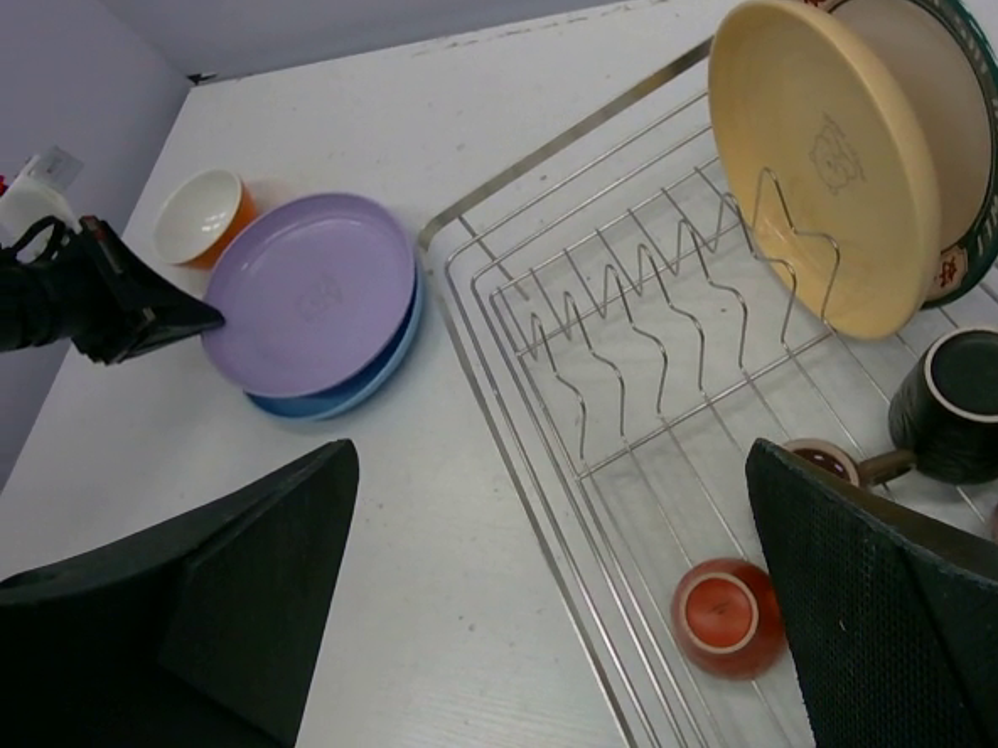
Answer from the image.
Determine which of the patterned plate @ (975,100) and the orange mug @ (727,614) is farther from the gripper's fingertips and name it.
patterned plate

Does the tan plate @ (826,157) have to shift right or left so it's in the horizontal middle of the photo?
left

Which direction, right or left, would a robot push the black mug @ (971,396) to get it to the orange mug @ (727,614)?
left

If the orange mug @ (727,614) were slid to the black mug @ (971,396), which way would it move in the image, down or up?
up

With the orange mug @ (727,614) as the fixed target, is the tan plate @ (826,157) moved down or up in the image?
down

